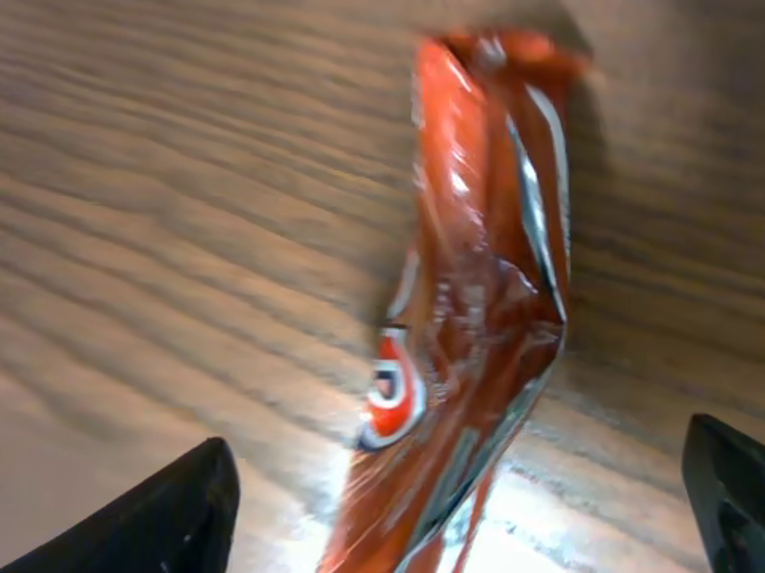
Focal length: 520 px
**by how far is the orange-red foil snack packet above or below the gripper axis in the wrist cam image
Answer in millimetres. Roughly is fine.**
up by 24

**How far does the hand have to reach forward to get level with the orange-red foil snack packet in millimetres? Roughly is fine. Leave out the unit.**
20

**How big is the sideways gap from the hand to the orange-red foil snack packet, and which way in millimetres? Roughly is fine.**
right by 7

